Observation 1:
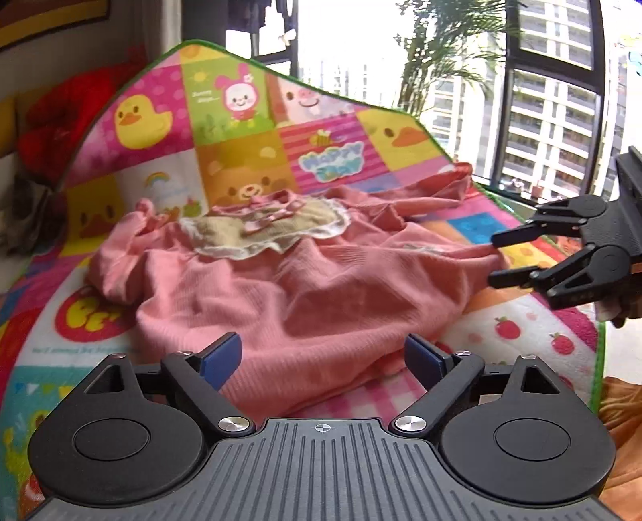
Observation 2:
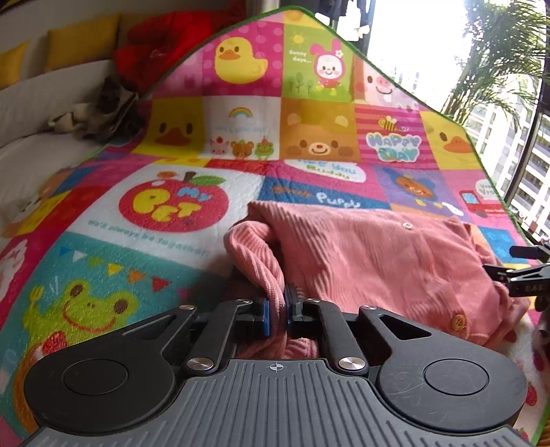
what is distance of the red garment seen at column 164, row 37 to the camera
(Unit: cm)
~74.3 centimeters
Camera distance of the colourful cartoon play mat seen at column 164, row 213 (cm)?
~26.4 centimeters
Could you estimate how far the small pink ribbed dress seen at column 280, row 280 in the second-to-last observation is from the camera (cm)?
~28.5 centimeters
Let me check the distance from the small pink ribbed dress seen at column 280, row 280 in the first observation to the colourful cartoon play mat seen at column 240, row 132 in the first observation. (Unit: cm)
~46.0 centimeters
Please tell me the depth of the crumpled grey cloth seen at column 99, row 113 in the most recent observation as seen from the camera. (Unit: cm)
~66.2 centimeters
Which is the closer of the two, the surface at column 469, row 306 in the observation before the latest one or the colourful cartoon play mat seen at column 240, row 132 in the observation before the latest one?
the surface at column 469, row 306 in the observation before the latest one
